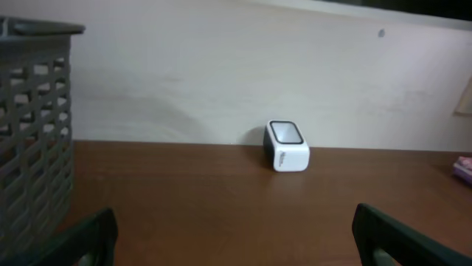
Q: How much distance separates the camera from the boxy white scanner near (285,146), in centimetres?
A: Approx. 55.5 cm
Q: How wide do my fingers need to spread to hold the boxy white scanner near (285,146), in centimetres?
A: Approx. 11.1 cm
